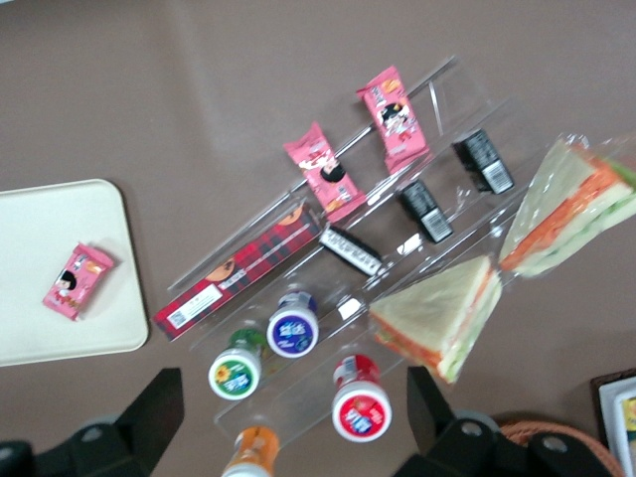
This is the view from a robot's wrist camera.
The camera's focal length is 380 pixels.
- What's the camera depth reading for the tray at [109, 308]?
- 586 mm
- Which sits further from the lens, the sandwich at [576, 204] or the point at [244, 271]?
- The point at [244, 271]
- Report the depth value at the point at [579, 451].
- 86 mm
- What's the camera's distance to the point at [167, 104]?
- 546 mm
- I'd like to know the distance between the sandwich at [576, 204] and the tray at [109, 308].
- 621 mm
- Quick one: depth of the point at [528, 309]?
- 581 mm
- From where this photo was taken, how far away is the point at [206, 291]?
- 467 mm
